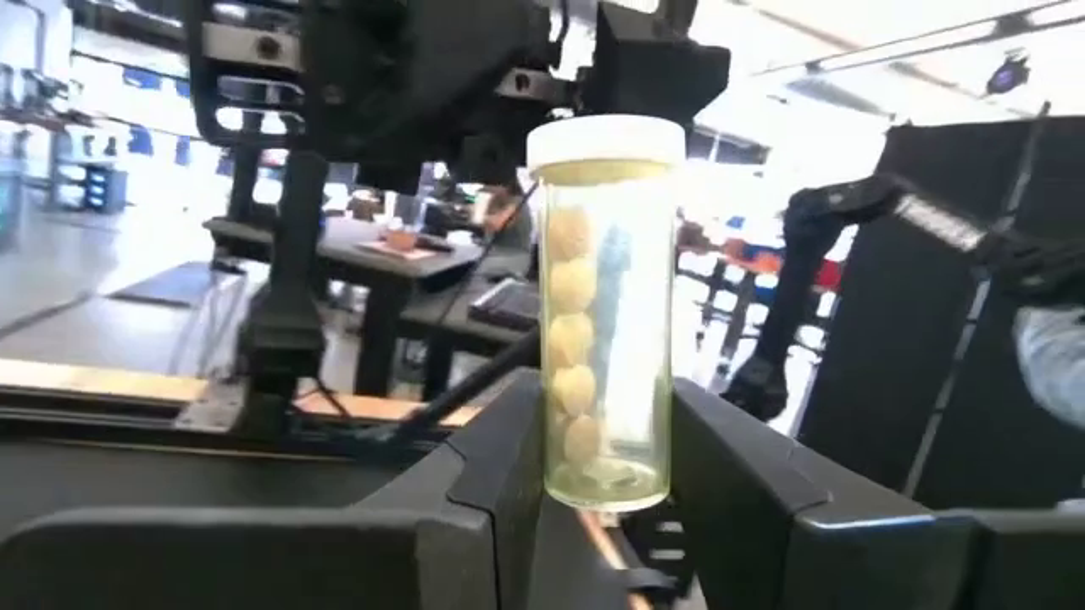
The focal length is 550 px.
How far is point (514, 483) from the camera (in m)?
0.072
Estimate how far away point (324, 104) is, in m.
0.166
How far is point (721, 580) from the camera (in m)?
0.076
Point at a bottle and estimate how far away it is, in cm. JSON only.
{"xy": [604, 158], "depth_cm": 8.5}
